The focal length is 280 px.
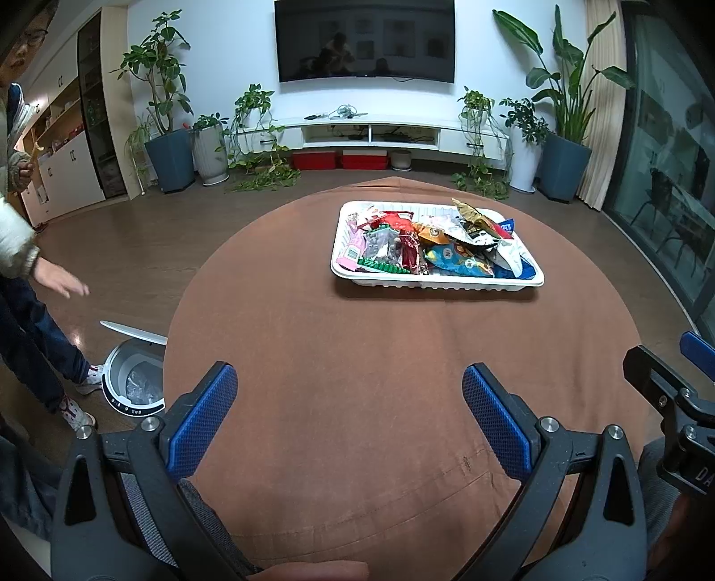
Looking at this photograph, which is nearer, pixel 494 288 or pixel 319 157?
pixel 494 288

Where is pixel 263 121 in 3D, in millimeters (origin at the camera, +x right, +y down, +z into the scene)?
(-699, -1331, 1876)

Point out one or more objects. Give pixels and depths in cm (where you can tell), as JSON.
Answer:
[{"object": "white tray", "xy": [436, 283], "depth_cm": 36.6}, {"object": "open white bin", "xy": [132, 380]}, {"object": "round brown table", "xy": [358, 358], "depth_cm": 31.4}, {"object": "person", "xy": [18, 250]}]

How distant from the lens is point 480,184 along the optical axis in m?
1.783

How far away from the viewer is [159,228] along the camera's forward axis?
5.390 ft

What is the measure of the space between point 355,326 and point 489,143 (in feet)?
6.717

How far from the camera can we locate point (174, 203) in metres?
1.927

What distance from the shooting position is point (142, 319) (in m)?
1.041

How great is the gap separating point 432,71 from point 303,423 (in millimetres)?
2381

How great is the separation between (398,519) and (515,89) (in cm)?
268.0

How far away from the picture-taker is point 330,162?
208.6 centimetres

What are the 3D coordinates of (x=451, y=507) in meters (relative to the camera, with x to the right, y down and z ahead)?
(0.091, 0.200, 0.182)

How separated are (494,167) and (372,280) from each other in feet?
6.849

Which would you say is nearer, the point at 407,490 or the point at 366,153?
the point at 407,490

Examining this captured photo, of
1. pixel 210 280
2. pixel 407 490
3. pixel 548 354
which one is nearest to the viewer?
pixel 407 490

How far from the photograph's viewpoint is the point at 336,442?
241 millimetres

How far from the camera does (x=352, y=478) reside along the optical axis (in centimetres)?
21.3

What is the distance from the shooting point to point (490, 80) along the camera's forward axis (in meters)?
1.586
